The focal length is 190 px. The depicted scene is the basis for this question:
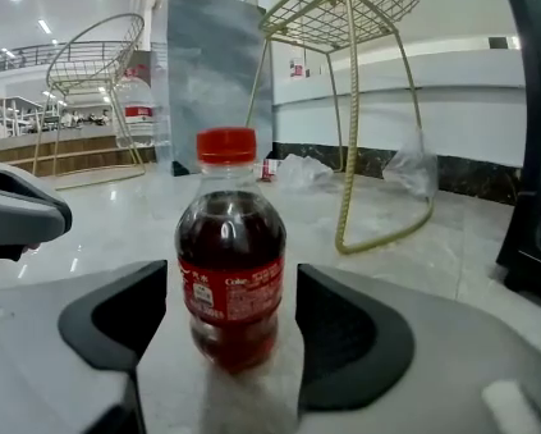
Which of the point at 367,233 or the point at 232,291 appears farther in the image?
the point at 367,233

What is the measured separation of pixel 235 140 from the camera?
7.6cm

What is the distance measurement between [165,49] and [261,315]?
0.848 m

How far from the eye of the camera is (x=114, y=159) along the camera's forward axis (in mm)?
858

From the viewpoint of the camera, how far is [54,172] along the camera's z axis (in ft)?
1.996

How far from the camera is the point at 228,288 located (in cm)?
8.5

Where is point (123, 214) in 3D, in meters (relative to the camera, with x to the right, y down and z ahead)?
(-0.307, 0.009, 0.340)

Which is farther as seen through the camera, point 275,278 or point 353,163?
point 353,163

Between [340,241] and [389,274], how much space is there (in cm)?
7.4

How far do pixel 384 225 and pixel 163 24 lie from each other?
0.984 metres

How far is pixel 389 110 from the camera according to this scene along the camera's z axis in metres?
0.547

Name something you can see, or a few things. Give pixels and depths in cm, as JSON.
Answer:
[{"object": "pale marble floor", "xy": [105, 220], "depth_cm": 30.4}, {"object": "soda bottle", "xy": [232, 257], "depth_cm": 8.2}]

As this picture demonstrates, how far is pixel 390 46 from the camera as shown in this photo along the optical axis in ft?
1.887

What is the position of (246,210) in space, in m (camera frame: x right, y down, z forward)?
(-0.011, -0.003, 0.087)

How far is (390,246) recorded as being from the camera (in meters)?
0.287

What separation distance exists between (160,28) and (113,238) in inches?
34.02

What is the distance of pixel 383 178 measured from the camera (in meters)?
0.641

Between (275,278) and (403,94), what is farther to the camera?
(403,94)
